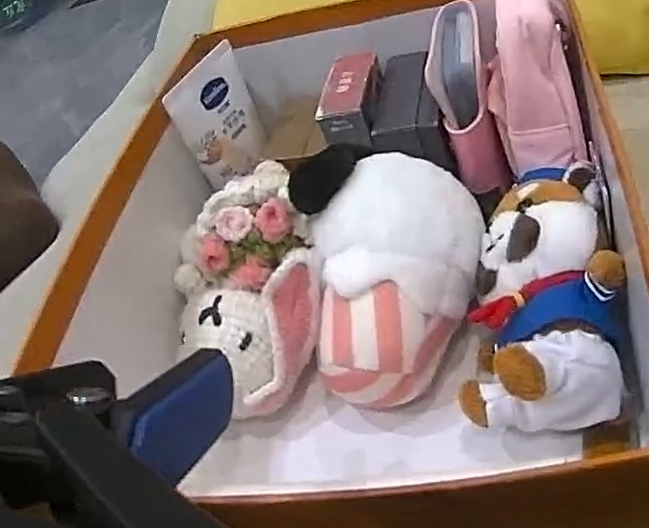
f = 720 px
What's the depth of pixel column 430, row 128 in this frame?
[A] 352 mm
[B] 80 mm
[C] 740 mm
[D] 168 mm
A
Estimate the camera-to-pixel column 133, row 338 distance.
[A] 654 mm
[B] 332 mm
B
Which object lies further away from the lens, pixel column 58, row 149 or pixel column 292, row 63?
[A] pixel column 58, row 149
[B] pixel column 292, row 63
A
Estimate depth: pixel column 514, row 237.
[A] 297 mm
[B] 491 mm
A
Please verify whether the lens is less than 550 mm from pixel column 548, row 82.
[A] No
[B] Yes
B
